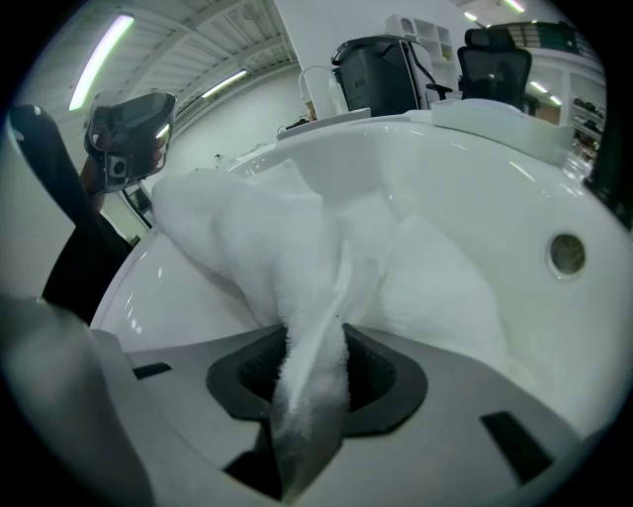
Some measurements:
### If you stretched a string from the point at (199,140) straight to the point at (203,150), how long would it be? (Unit: feet) Answer in JSON.
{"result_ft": 1.2}

### Depth of the point at (205,152) from the viewer? (Unit: feet) Answer in JSON.
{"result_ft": 12.4}

### Estimate how far from the lens the point at (211,159) is. (Unit: feet) Answer in JSON.
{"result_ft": 13.1}

